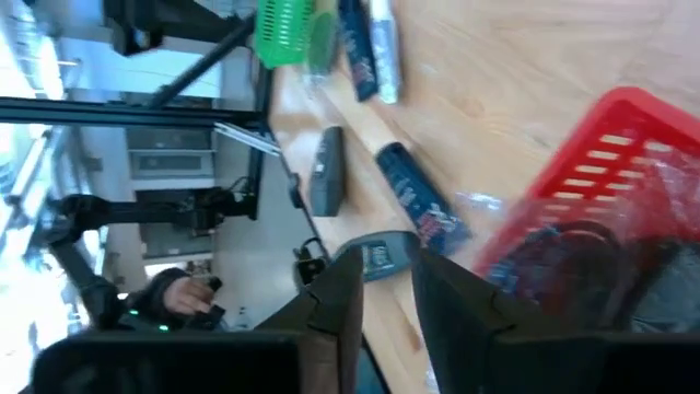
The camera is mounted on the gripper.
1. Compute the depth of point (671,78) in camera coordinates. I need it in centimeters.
approx. 14.8 cm
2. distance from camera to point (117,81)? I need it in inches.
approx. 143.4 in
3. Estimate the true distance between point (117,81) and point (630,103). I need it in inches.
approx. 177.3 in
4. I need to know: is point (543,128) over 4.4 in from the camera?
yep
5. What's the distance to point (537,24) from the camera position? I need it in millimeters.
approx. 200 mm
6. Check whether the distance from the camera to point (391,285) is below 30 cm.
nope
